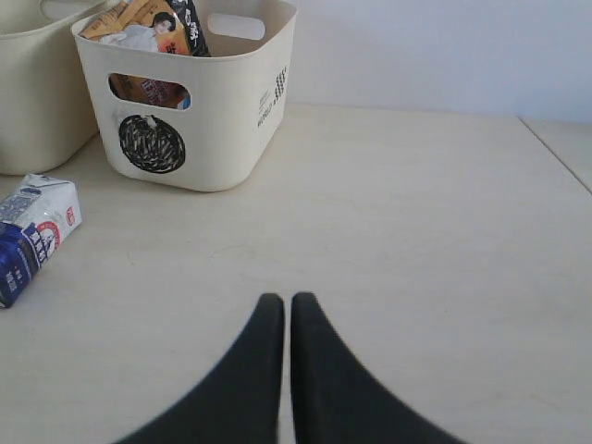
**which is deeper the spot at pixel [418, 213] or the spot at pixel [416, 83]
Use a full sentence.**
Between the spot at pixel [418, 213] and the spot at pixel [416, 83], the greater distance from the camera belongs to the spot at pixel [416, 83].

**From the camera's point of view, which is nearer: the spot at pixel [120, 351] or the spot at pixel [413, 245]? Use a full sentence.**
Between the spot at pixel [413, 245] and the spot at pixel [120, 351], the nearer to the camera turns out to be the spot at pixel [120, 351].

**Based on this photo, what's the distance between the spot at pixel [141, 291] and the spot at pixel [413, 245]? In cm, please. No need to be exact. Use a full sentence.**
The vector from the spot at pixel [141, 291] to the spot at pixel [413, 245] has a length of 24 cm.

